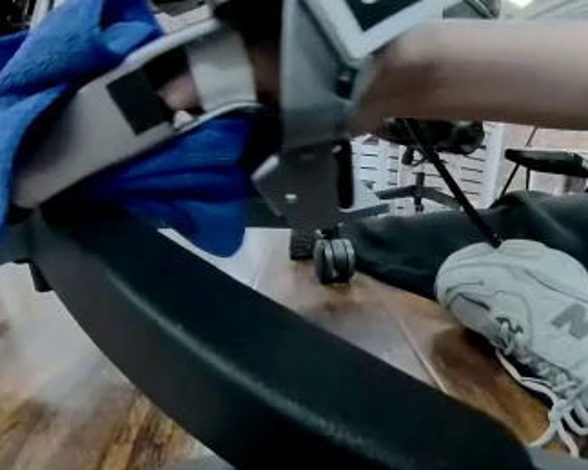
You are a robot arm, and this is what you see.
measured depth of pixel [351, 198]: 6.3 inches
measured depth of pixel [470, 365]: 7.2 inches
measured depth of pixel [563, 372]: 4.2 inches
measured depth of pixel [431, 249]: 14.8 inches
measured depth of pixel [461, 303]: 8.2 inches
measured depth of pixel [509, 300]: 6.5 inches
